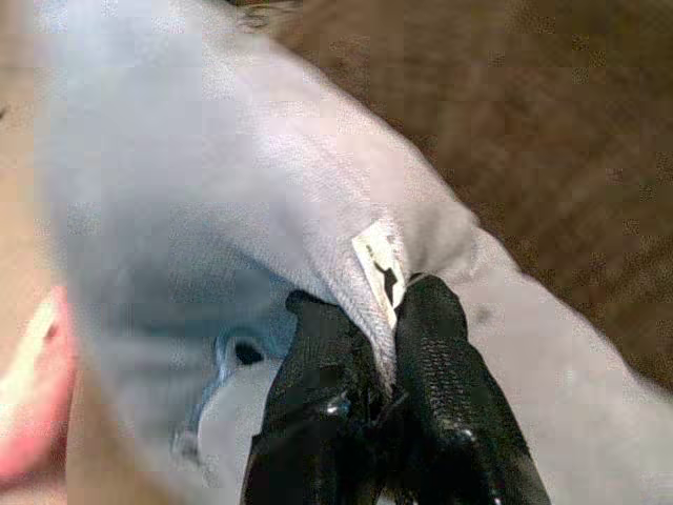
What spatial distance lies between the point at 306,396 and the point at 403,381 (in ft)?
0.05

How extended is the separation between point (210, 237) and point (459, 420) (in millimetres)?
71

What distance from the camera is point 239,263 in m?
0.10

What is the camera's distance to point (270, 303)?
0.10 m

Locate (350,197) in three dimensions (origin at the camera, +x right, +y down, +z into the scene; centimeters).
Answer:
(0.3, -1.0, 8.6)

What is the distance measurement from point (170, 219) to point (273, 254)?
0.04 metres

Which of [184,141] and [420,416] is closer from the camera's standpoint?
[420,416]

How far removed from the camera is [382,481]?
64mm

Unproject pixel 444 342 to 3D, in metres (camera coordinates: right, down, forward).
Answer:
(0.017, 0.015, 0.067)

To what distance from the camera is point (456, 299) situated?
0.255 ft

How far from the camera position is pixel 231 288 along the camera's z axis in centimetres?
10.6

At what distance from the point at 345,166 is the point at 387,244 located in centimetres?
2.3

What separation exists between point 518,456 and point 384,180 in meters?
0.06

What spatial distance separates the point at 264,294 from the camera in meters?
0.10

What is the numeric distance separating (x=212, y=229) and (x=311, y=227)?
31mm

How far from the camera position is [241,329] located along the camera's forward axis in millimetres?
115

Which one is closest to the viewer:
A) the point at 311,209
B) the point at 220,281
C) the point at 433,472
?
the point at 433,472

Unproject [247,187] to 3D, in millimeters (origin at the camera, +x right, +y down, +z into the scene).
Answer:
(-21, -14, 98)

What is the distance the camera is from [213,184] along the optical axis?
10.4 centimetres

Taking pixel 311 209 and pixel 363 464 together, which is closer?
pixel 363 464

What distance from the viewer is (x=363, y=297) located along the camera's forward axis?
0.07 meters

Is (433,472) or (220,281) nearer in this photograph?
(433,472)

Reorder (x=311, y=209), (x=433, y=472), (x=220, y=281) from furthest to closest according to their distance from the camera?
(x=220, y=281) → (x=311, y=209) → (x=433, y=472)
